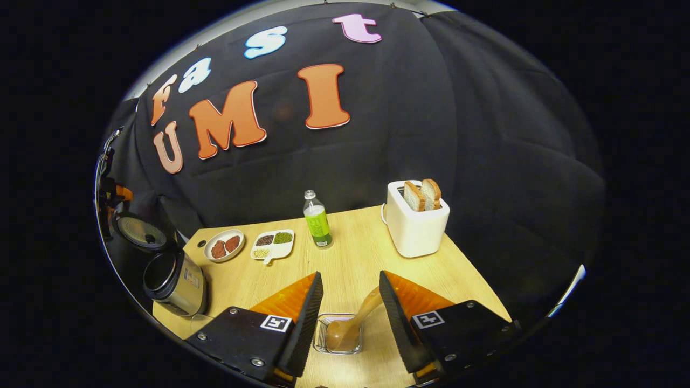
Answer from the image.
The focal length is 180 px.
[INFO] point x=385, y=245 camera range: 490 mm
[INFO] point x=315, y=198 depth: 470 mm
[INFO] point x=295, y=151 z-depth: 606 mm
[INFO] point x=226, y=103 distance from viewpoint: 456 mm
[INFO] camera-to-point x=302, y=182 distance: 672 mm
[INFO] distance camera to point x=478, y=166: 549 mm
